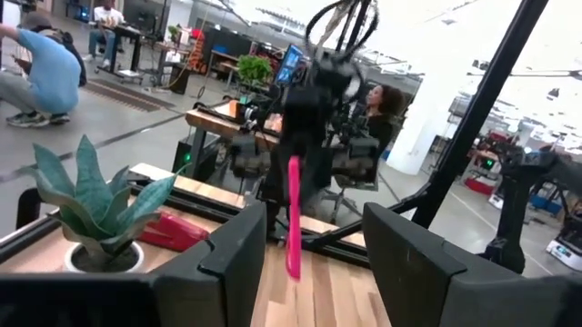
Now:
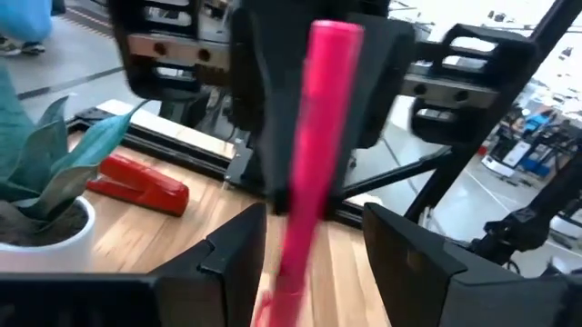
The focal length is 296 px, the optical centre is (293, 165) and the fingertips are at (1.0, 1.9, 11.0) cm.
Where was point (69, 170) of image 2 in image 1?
[133, 218]
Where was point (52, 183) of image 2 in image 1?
[123, 228]
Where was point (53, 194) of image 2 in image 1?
[123, 235]
